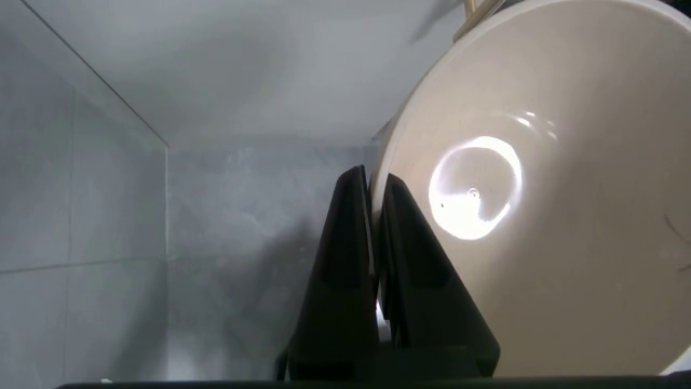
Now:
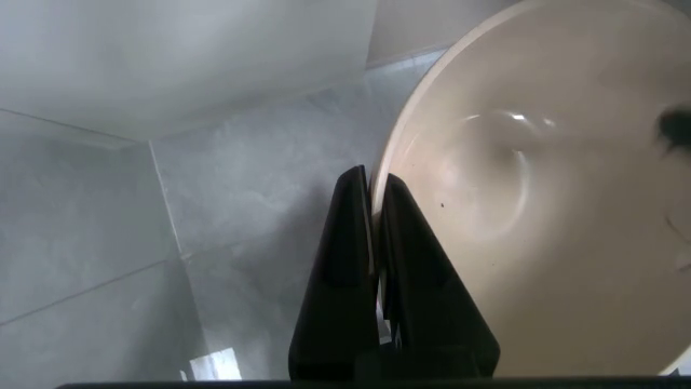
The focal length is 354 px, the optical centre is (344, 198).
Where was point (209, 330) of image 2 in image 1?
[175, 334]
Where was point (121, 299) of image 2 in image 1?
[129, 281]
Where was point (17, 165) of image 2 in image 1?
[101, 146]
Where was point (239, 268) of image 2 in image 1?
[218, 279]
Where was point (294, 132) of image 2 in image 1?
[295, 172]
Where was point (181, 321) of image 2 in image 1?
[157, 318]
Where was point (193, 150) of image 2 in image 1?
[205, 168]
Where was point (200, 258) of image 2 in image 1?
[184, 264]
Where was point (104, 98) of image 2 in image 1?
[188, 113]
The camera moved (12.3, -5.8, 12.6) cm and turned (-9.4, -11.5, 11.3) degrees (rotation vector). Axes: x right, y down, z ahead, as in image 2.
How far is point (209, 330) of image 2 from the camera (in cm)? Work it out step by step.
In image 1: (175, 334)
Lens distortion: small
Corrected for the turn = (175, 334) rotated by (9.4, 11.5, -11.3) degrees = (282, 285)
Parallax in x = 282 - 209 = 73 px
Pixels from centre = 282 - 344 = -62 px
Depth = (focal length * move right - pixels from centre * move ahead) / parallax = (354 * 12.3 - (-62) * 12.6) / 73 = (4354.2 - (-781.2)) / 73 = 5135.4 / 73 = 70.3 cm
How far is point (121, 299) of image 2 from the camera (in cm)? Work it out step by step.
In image 1: (129, 281)
Lens distortion: small
Corrected for the turn = (129, 281) rotated by (9.4, 11.5, -11.3) degrees = (233, 246)
Parallax in x = 233 - 121 = 112 px
Pixels from centre = 233 - 344 = -111 px
Depth = (focal length * move right - pixels from centre * move ahead) / parallax = (354 * 12.3 - (-111) * 12.6) / 112 = (4354.2 - (-1398.6)) / 112 = 5752.8 / 112 = 51.4 cm
